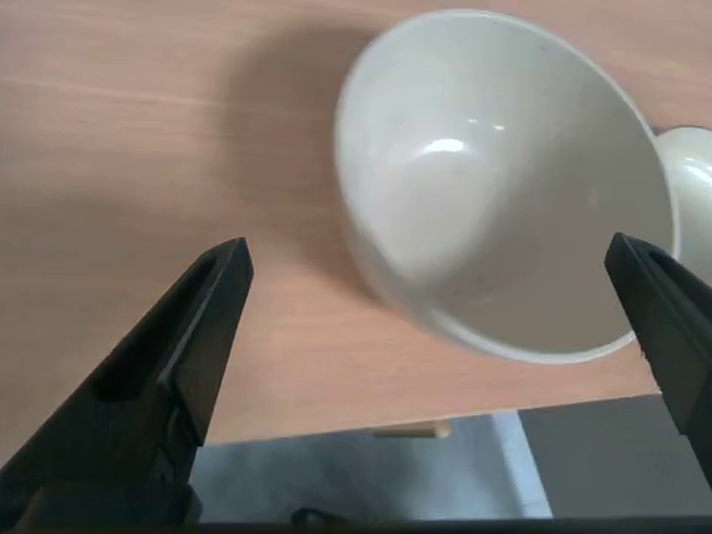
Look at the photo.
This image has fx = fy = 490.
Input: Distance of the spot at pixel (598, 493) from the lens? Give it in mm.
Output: 751
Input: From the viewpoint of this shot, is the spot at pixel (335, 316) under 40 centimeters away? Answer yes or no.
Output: yes
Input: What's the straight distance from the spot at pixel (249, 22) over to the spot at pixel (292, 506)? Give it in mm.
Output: 844
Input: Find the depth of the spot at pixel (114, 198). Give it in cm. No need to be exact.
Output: 19
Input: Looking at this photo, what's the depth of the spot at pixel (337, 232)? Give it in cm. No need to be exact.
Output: 21
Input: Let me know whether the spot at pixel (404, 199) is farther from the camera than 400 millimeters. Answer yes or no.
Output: no
